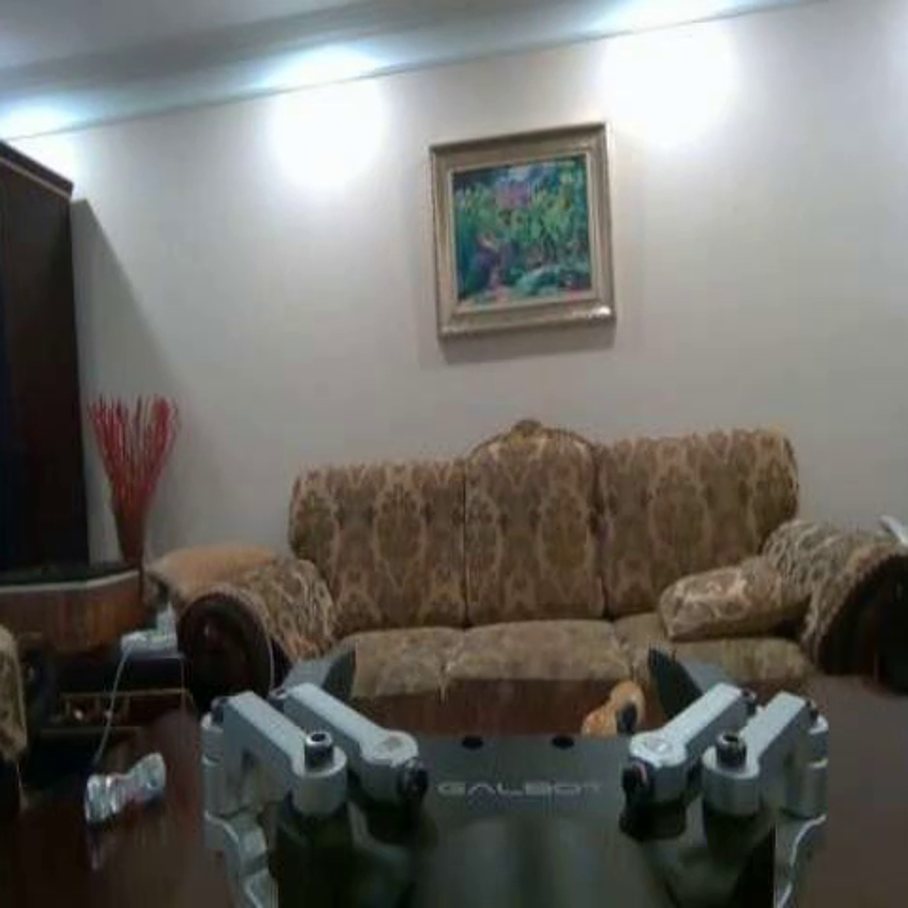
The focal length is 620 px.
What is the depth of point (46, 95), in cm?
305.5
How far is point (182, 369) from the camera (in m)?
2.955
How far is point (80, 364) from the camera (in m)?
3.012
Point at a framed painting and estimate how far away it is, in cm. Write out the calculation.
Position in the image: (517, 199)
Edge pixels: (436, 234), (610, 226)
Span in pixels = √((610 − 436)² + (234 − 226)²) = 174 px
True span ≈ 77.8 cm
Depth = focal length × true span / span in pixels = 620 × 77.8 / 174 = 277.2 cm
